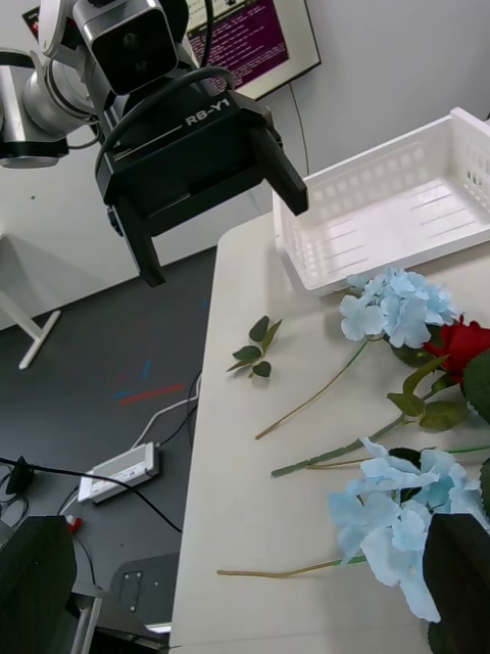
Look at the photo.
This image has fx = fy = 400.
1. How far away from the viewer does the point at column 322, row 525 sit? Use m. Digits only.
0.43
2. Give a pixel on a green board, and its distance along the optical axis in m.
no green board in view
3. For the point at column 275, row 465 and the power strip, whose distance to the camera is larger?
power strip
